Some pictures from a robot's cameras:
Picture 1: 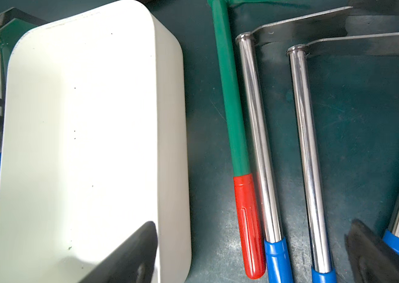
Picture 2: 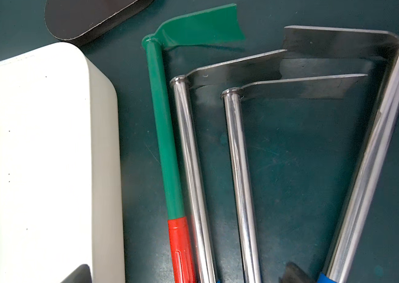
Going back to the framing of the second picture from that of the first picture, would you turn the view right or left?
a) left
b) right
b) right

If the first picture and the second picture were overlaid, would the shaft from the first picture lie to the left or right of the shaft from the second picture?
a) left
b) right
b) right

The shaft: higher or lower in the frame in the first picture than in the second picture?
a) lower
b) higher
b) higher

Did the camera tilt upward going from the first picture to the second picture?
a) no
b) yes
b) yes

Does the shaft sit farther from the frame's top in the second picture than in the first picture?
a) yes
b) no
a) yes

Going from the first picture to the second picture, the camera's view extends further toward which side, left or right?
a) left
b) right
b) right

